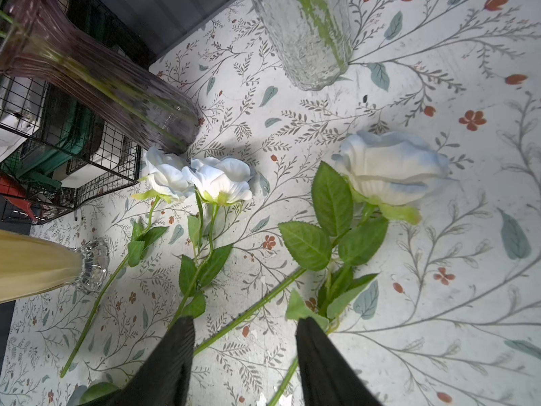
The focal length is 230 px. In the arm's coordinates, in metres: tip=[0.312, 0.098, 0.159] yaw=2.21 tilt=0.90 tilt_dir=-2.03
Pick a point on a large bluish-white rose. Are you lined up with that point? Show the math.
Large bluish-white rose: pixel (219, 178)
Where the gripper would land, going straight down: (322, 301)
Error right in the picture ≈ -0.092 m
Error up in the picture ≈ 0.117 m
Picture right, in the arm's axes = (cos(yaw), sin(yaw)) = (cos(2.21), sin(2.21)) = (-0.597, 0.803)
Picture up, in the arm's axes = (-sin(yaw), cos(yaw)) = (-0.803, -0.597)
Move = error right × picture right + error up × picture up = -0.092 × (-0.597, 0.803) + 0.117 × (-0.803, -0.597) = (-0.039, -0.144) m
Target = tip + move = (0.312, 0.098) + (-0.039, -0.144) = (0.273, -0.046) m
Length of the move = √((-0.039)² + (-0.144)²) = 0.149 m
Lined up (within 0.02 m)? 0.149 ≥ 0.02, so no
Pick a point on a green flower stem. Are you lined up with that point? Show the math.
Green flower stem: pixel (289, 281)
Where the gripper would land, going straight down: (322, 301)
Error right in the picture ≈ -0.034 m
Error up in the picture ≈ 0.016 m
Picture right, in the arm's axes = (cos(yaw), sin(yaw)) = (cos(2.21), sin(2.21)) = (-0.597, 0.803)
Picture up, in the arm's axes = (-sin(yaw), cos(yaw)) = (-0.803, -0.597)
Move = error right × picture right + error up × picture up = -0.034 × (-0.597, 0.803) + 0.016 × (-0.803, -0.597) = (0.007, -0.037) m
Target = tip + move = (0.312, 0.098) + (0.007, -0.037) = (0.319, 0.061) m
Length of the move = √(0.007² + (-0.037)²) = 0.038 m
Lined up (within 0.02 m)? 0.038 ≥ 0.02, so no
